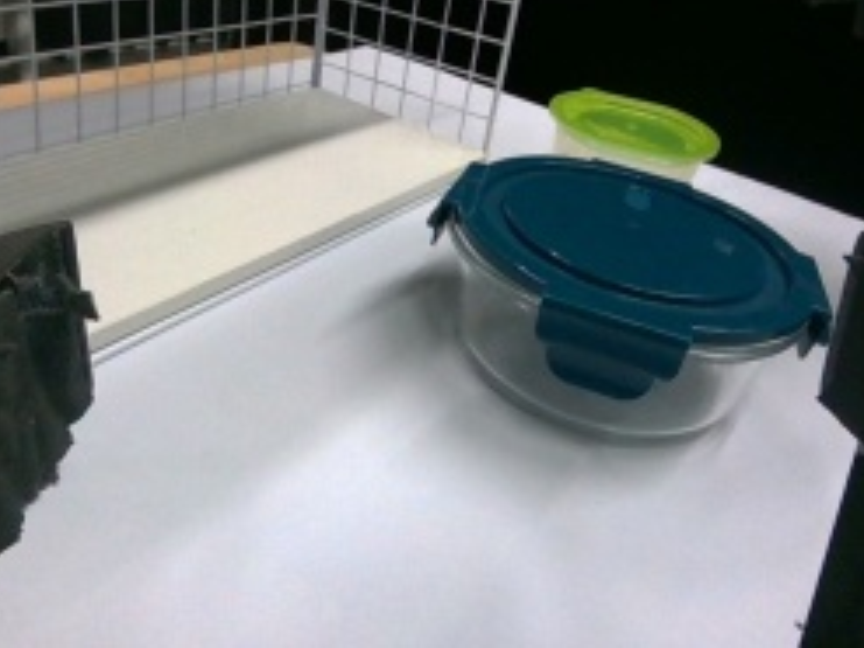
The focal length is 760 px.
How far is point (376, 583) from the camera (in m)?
0.226
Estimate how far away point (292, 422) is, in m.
0.282
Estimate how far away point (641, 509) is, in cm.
26.9
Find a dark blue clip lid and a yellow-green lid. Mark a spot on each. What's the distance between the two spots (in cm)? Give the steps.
Dark blue clip lid: pixel (631, 281), depth ≈ 26.8 cm
Yellow-green lid: pixel (638, 131), depth ≈ 47.0 cm
Difference across the image ≈ 10.5 cm
Depth difference = 47.0 - 26.8 = 20.2 cm
Total distance = √(difference across the image² + depth difference²) = √(10.5² + 20.2²) = 22.8 cm
